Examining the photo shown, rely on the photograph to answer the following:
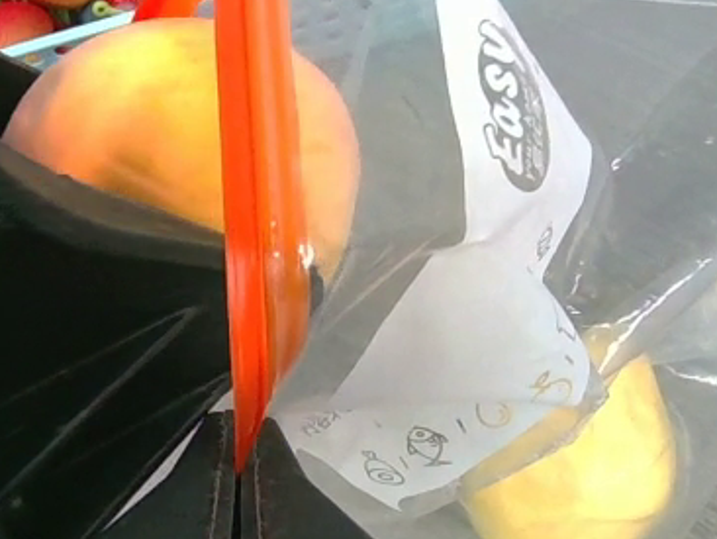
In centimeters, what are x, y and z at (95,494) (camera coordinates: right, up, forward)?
(-4.4, -3.8, 12.3)

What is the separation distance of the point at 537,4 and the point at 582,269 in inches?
5.37

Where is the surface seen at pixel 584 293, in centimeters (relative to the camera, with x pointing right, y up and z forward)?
(9.6, -1.1, 34.8)

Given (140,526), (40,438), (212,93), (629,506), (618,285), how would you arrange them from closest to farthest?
(140,526)
(40,438)
(212,93)
(629,506)
(618,285)

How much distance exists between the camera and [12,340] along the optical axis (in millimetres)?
98

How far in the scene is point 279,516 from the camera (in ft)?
0.299

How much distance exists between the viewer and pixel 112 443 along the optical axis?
12.8 centimetres

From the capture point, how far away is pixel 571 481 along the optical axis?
0.290 m

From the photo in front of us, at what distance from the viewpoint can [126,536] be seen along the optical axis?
8.3 centimetres

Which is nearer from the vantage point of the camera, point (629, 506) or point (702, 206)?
point (629, 506)

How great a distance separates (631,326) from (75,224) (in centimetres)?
29.2

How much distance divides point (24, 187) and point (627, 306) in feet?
1.004

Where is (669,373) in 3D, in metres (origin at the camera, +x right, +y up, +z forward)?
(0.128, -0.044, 0.337)

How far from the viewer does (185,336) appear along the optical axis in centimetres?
12.9

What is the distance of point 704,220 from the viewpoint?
36.5cm

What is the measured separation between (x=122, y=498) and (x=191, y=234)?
0.047 m

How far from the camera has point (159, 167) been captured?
137mm

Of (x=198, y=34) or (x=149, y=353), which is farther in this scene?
(x=198, y=34)

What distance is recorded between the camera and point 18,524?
109 mm

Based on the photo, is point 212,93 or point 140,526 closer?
point 140,526

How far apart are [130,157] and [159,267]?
1.29 inches

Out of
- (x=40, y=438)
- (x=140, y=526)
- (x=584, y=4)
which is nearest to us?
(x=140, y=526)

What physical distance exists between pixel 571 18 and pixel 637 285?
13.7cm
